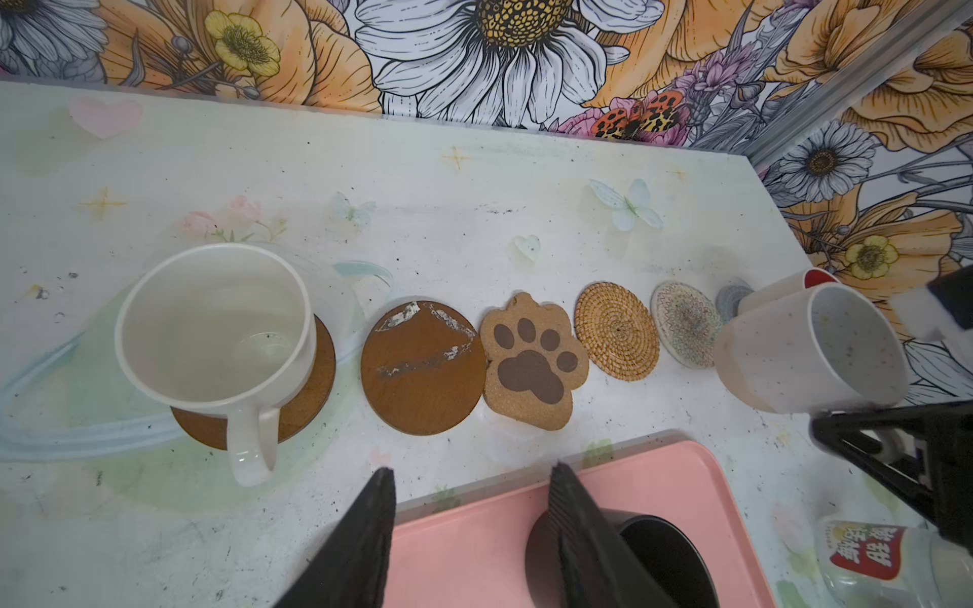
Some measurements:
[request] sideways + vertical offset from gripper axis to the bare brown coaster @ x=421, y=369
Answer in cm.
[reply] 4.3 cm to the left and 9.8 cm down
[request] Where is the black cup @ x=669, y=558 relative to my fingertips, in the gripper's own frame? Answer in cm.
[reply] 12.7 cm to the right, 15.3 cm down and 6.2 cm forward
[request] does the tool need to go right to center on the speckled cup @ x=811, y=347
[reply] yes
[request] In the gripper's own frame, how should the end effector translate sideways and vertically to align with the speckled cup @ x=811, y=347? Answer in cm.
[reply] 24.6 cm to the right and 5.6 cm down
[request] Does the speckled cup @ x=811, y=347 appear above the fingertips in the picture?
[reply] yes
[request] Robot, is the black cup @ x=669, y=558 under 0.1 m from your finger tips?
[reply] no
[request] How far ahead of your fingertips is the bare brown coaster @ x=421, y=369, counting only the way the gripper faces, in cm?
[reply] 17.4 cm
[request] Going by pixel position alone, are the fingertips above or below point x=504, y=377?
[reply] below
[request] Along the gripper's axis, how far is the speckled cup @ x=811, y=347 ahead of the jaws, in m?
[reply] 0.139 m
